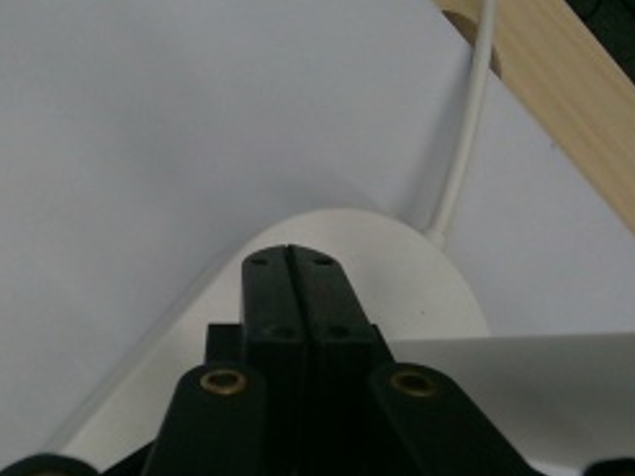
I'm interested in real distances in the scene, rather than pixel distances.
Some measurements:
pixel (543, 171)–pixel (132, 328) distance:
183 millimeters
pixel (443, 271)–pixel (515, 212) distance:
74 millimeters
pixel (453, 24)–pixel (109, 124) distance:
168 millimeters
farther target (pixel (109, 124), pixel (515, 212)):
Pixel (515, 212)
